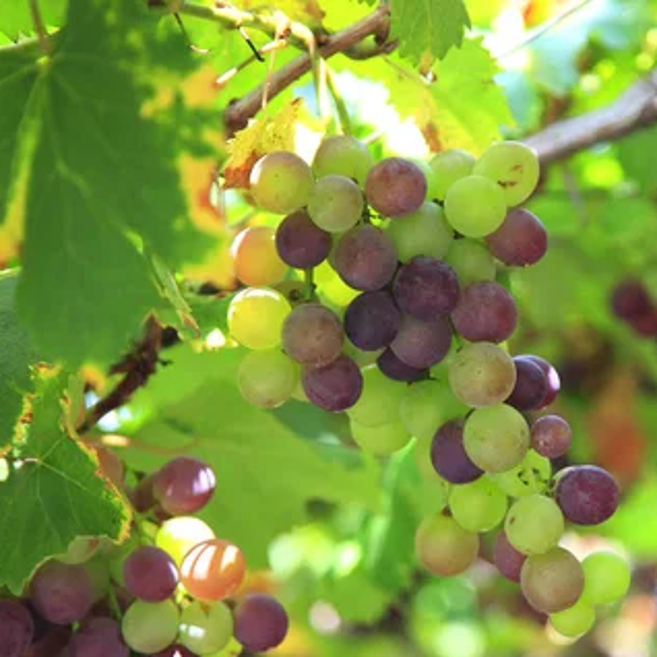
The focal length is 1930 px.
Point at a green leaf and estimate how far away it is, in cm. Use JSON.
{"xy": [40, 501], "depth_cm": 57.2}
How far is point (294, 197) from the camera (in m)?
0.535
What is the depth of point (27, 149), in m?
0.510
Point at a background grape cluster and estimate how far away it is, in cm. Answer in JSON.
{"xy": [98, 639], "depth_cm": 58.5}
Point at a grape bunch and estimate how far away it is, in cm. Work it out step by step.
Location: (422, 348)
Edges: (290, 153), (591, 620)
Size in the image = sqrt((591 - 290)^2 + (620 - 153)^2) = 556 px
Real size: about 15.6 cm
Depth = focal length * real size / size in the image = 1930 * 15.6 / 556 = 54.2 cm
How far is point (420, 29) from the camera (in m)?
0.559
